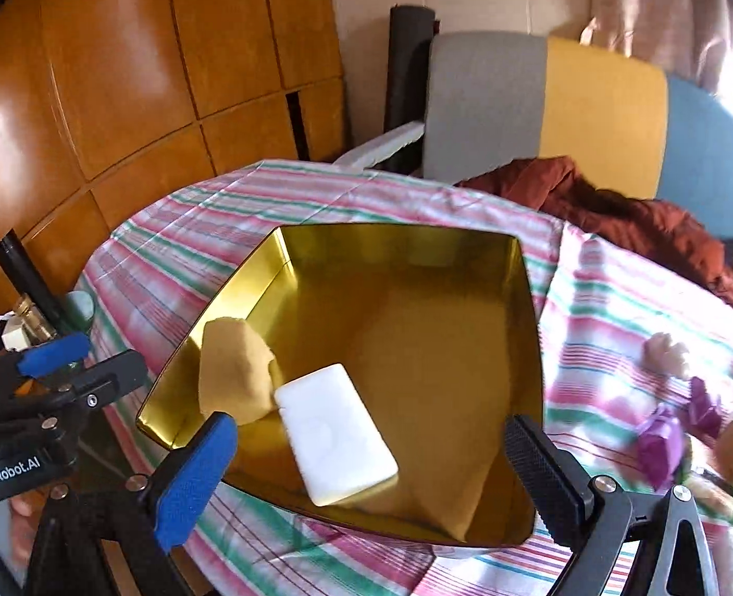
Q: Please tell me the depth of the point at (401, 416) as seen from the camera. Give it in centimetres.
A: Estimated at 22.8 cm.
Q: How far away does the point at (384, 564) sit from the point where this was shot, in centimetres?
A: The depth is 14.6 cm.
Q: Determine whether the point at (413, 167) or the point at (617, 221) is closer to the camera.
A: The point at (617, 221) is the nearer one.
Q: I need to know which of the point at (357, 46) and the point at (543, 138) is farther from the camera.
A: The farther one is the point at (357, 46).
